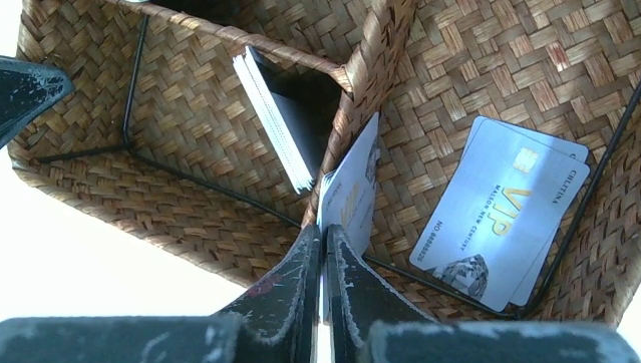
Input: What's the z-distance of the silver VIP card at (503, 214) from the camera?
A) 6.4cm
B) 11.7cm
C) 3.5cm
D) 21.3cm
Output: D) 21.3cm
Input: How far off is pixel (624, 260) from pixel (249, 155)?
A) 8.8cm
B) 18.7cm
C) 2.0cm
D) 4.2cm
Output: B) 18.7cm
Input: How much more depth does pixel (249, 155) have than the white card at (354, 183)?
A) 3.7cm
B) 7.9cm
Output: B) 7.9cm
